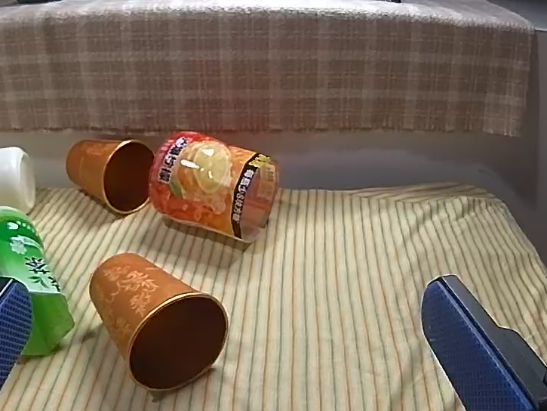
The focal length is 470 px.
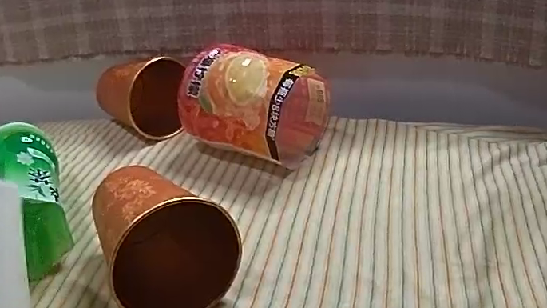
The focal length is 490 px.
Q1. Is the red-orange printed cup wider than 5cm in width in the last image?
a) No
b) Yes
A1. b) Yes

